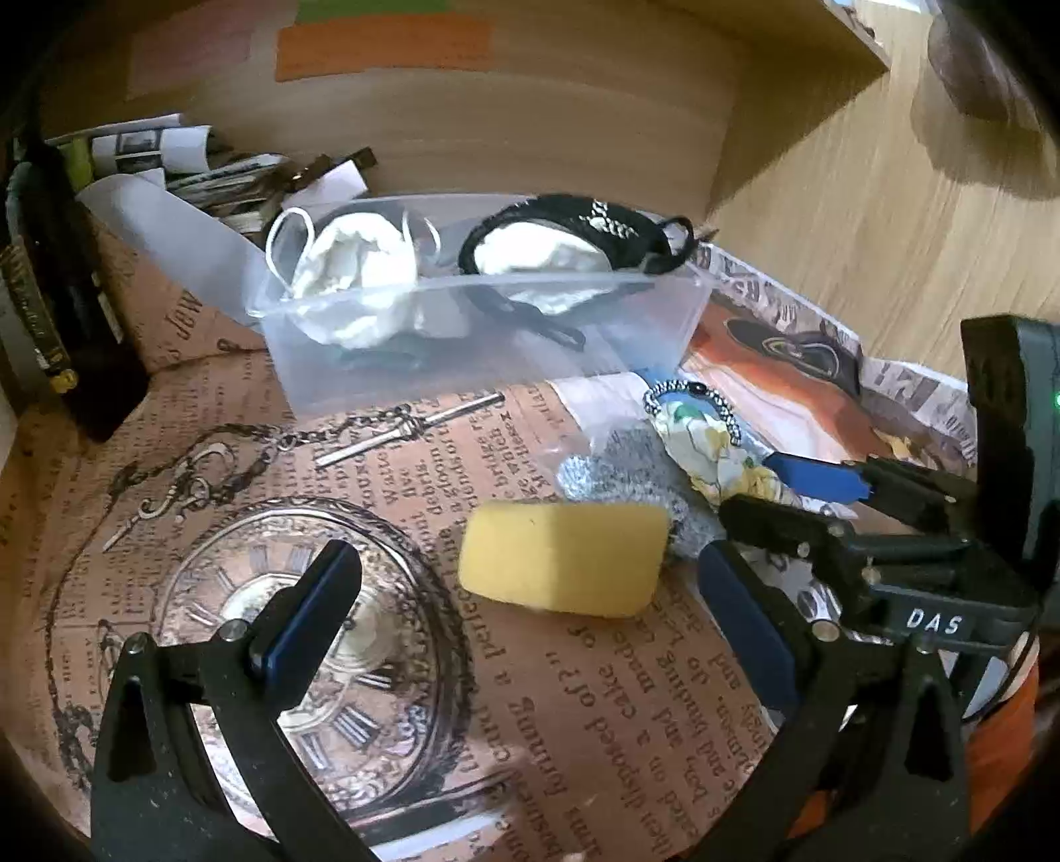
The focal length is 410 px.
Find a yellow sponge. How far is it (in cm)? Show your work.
Position in the image: (576, 557)
Opposite edges: (463, 542), (661, 564)
Apparent size = sqrt((661 - 463)**2 + (564 - 542)**2) = 199 px
Actual size ~ 6.4 cm
Depth = focal length * actual size / apparent size = 410 * 6.4 / 199 = 13.2 cm
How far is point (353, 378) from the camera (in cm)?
19.1
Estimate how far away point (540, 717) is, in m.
0.11
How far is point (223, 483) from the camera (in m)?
0.16
